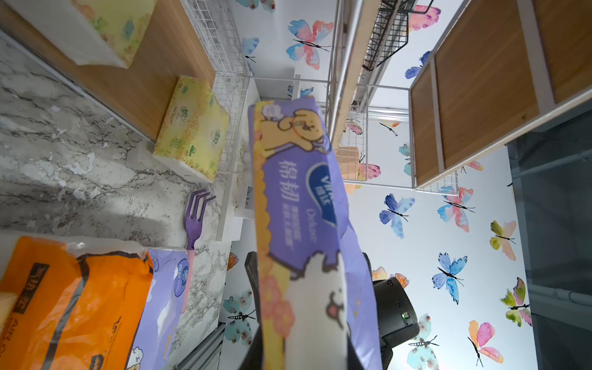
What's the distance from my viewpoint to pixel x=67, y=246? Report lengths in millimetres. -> It's roughly 143 mm from the lens.
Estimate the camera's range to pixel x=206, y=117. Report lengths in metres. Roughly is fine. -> Roughly 0.30 m from the viewpoint.
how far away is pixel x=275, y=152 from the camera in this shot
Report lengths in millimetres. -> 74 mm.
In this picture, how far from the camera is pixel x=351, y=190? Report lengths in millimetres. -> 738 mm or so.
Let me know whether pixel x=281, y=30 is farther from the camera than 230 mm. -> yes
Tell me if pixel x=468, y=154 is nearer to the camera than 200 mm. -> no
